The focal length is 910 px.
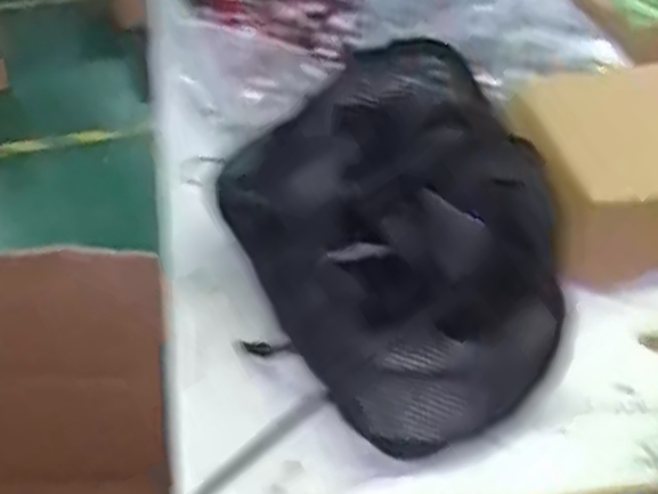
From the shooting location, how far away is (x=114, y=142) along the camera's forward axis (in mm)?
2459

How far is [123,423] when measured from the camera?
715 millimetres

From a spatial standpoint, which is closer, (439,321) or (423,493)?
(423,493)

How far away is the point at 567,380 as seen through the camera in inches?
17.95

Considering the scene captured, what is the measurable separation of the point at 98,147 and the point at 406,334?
6.885ft

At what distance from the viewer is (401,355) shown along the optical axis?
1.483 feet

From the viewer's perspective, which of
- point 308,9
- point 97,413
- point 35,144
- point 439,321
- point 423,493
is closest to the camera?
point 423,493

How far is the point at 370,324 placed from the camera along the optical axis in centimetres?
45.1

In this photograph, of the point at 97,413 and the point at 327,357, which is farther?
the point at 97,413

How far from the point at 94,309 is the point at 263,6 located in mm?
327

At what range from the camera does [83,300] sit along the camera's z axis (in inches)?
24.80

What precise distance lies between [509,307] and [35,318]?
338mm

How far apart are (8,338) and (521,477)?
383 mm

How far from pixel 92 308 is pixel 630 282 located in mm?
357

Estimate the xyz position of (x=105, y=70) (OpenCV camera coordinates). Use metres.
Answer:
(-0.678, -0.537, 2.784)

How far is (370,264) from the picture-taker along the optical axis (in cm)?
47.6

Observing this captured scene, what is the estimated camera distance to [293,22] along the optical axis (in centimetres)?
80.0

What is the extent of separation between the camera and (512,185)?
1.585 ft

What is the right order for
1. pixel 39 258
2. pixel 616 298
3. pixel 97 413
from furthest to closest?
pixel 97 413 → pixel 39 258 → pixel 616 298

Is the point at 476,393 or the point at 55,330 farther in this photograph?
the point at 55,330

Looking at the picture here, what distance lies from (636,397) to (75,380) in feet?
1.331

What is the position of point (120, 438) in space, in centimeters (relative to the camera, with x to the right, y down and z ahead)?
(-16.5, 15.2, 72.7)

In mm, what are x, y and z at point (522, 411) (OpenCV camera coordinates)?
(96, 81, 445)
